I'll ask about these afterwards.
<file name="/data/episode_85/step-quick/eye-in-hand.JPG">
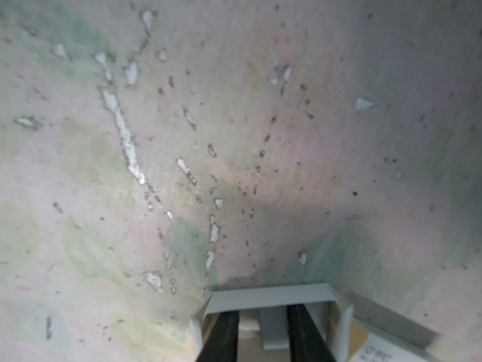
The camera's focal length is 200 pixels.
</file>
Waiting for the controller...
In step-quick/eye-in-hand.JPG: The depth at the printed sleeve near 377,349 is 7.9 cm.
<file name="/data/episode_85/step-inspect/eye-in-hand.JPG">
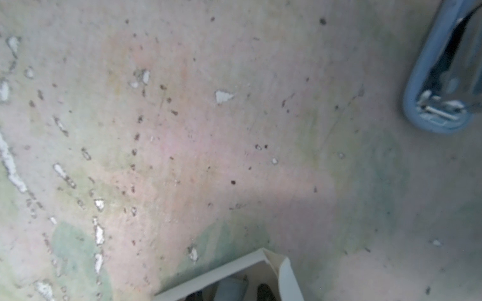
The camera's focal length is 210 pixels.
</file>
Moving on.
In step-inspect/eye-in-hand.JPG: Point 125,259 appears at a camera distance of 8.6 cm.
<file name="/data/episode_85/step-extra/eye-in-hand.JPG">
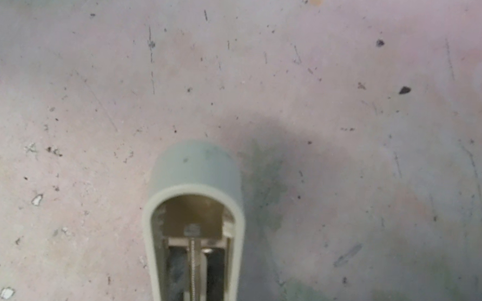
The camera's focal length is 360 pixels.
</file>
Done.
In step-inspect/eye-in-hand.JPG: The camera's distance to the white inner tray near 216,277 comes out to 8.6 cm.
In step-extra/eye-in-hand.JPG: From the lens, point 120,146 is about 14.7 cm away.
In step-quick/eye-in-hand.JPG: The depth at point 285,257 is 8.8 cm.
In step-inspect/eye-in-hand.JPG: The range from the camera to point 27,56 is 7.7 cm.
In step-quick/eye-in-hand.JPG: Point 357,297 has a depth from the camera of 9.1 cm.
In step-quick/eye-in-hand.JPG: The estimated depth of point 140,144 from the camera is 8.0 cm.
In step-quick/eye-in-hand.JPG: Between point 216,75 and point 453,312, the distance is 15.2 cm.
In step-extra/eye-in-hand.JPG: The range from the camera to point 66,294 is 12.3 cm.
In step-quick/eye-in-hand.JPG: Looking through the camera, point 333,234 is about 8.4 cm away.
